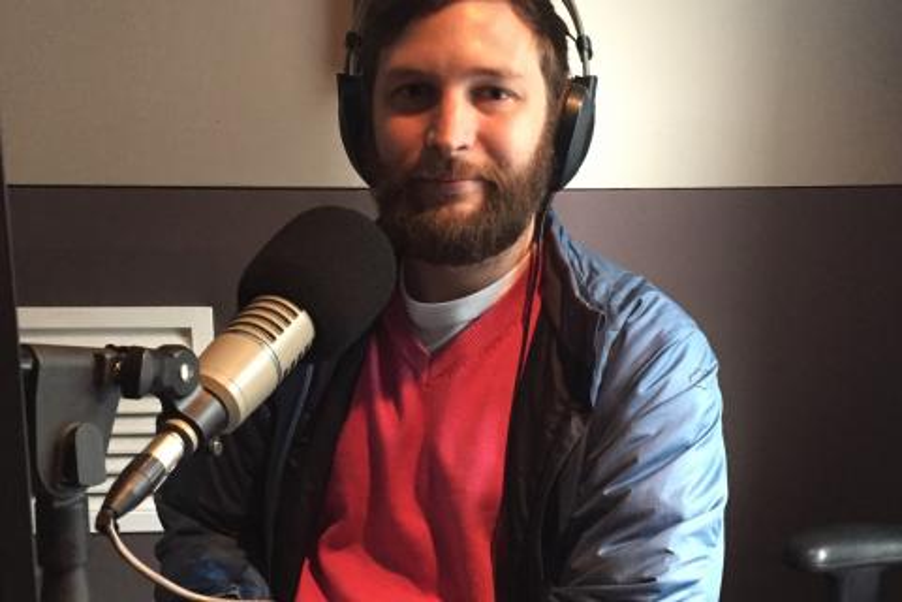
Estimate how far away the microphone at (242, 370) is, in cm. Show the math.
Edge pixels: (385, 237), (97, 525)
Real size across the line of sight ≈ 29.6 cm
Apparent size = √((385 − 97)² + (525 − 237)²) = 407 px
Focal length ≈ 850 px
Depth = focal length × real size ÷ apparent size = 850 × 29.6 ÷ 407 = 61.8 cm
